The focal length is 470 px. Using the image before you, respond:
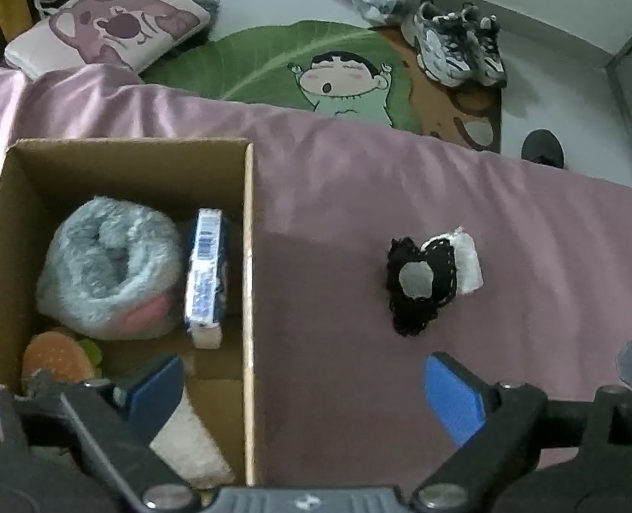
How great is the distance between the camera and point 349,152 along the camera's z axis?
1.155 feet

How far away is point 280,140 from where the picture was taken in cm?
34.6

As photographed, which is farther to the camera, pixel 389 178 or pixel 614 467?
pixel 389 178

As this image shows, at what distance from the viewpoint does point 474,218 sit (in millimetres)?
351

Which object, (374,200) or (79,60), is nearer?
(374,200)

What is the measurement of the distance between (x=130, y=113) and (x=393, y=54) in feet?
2.71

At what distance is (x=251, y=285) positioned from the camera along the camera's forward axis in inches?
8.17

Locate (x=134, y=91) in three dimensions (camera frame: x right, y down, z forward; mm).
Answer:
(-145, -132, 339)

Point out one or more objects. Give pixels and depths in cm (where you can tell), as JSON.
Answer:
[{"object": "mauve-pink sheet", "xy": [438, 179], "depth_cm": 35.6}, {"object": "rolled grey fuzzy cloth", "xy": [108, 270], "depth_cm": 23.2}, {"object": "open cardboard box", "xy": [252, 282]}, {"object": "orange burger-like toy", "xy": [48, 360], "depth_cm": 22.8}, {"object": "green leaf-shaped cartoon rug", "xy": [312, 60], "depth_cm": 95.4}, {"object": "white pouch", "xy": [186, 447], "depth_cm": 23.2}]

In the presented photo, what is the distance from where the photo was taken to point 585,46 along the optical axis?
1147 millimetres

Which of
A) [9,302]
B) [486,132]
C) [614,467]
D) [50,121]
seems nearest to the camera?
[614,467]

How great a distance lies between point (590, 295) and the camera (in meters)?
0.35

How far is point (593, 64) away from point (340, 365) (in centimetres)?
141.2

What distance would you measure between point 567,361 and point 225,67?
838mm

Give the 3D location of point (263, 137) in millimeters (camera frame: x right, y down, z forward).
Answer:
(-39, -89, 342)

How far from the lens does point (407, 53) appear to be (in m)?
1.01

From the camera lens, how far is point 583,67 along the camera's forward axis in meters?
1.18

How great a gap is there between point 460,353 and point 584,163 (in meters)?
0.95
